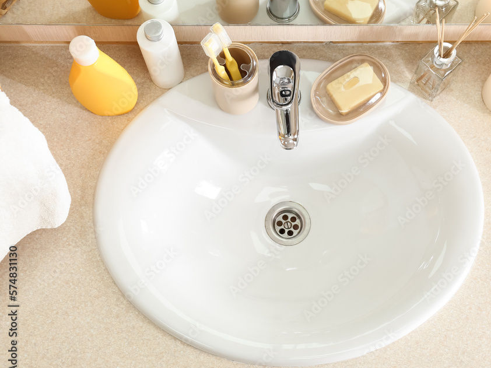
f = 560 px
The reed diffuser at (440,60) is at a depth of 29.0 inches.
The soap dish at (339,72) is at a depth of 29.8 inches.
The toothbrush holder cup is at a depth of 27.1 inches.
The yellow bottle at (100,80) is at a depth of 26.9 inches.
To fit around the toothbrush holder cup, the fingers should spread 2.3 inches.
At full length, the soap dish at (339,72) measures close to 4.4 inches.
